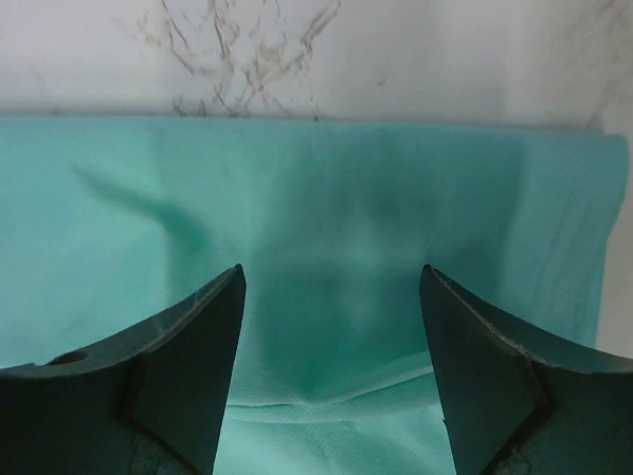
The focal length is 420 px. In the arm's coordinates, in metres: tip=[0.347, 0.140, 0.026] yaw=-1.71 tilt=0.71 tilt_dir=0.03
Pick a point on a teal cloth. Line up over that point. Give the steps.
Teal cloth: at (125, 211)
Where the gripper would land: (333, 276)
Offset right in the image ≈ -0.077 m
Offset up in the image ≈ 0.025 m
Image right, in the arm's axes = (cos(yaw), sin(yaw)) = (cos(-1.71), sin(-1.71)) = (-0.139, -0.990)
Image up, in the arm's axes = (-sin(yaw), cos(yaw)) = (0.990, -0.139)
Move = offset right · image right + offset up · image up = -0.077 · (-0.139, -0.990) + 0.025 · (0.990, -0.139) = (0.035, 0.073) m
New position = tip + move = (0.347, 0.140) + (0.035, 0.073) = (0.382, 0.213) m
Distance to move = √(0.035² + 0.073²) = 0.081 m
Lined up before the move (within 0.02 m)? 0.081 ≥ 0.02, so no
